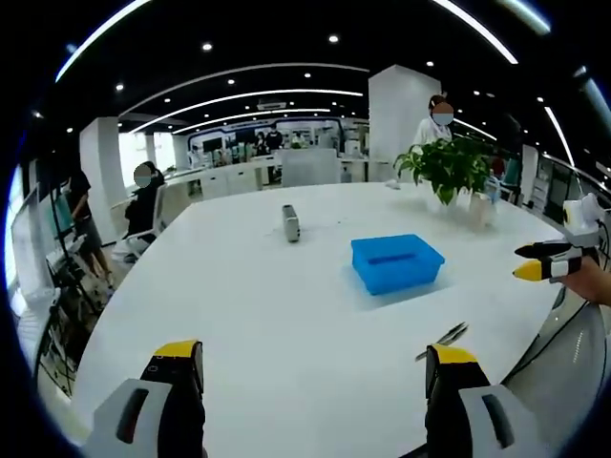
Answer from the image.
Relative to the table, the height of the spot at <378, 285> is 2.8 cm.
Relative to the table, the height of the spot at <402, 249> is 2.0 cm.
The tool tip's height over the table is 14.4 cm.
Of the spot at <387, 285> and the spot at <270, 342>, the spot at <270, 342> is lower.
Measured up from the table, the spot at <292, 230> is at 3.7 cm.
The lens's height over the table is 25.3 cm.
